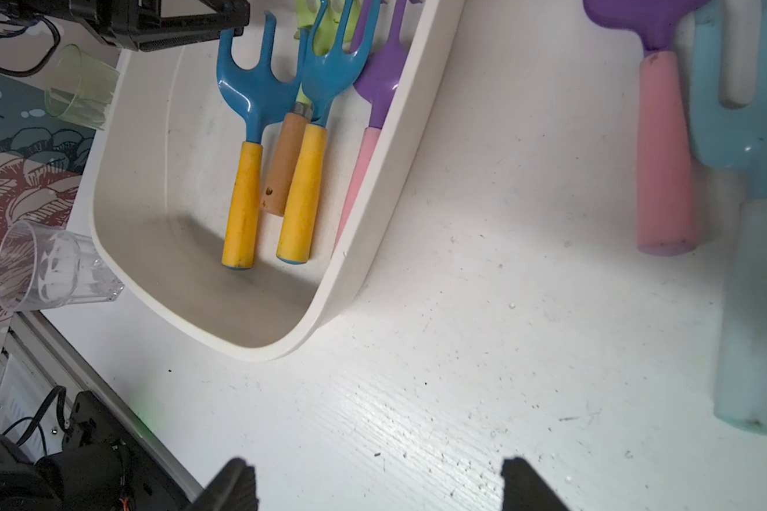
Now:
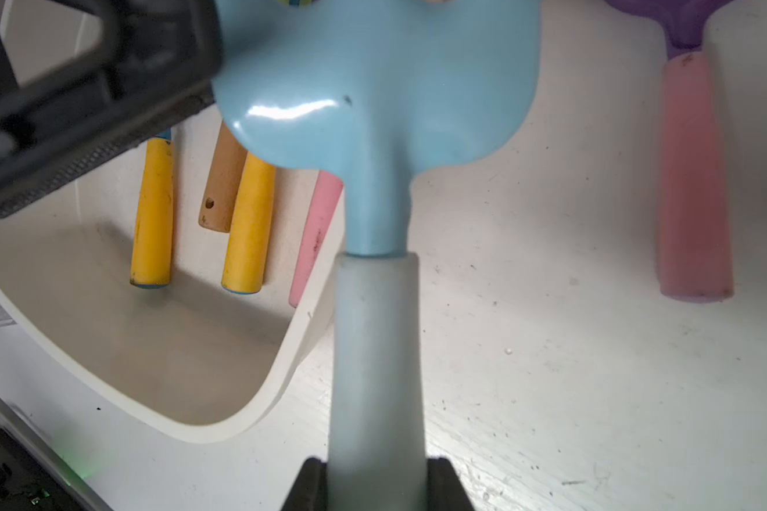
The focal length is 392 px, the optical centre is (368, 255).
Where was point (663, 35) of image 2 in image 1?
[641, 42]
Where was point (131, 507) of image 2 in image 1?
[191, 455]
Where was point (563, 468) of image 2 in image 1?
[561, 407]
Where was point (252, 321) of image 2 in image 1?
[300, 289]
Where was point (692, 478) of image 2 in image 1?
[675, 411]
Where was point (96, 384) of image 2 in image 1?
[179, 323]
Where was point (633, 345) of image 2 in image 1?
[618, 296]
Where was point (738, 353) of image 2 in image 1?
[710, 299]
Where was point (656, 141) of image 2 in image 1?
[633, 126]
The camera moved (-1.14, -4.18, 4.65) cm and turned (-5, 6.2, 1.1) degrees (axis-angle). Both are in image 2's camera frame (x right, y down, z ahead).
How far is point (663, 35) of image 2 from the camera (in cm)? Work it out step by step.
Same point in image 1: (641, 42)
Lens distortion: small, but non-square pixels can throw off triangulation
Depth: about 18.9 cm
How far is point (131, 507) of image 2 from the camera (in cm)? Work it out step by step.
Same point in image 1: (191, 455)
Lens distortion: small, but non-square pixels can throw off triangulation
Depth: about 30.8 cm
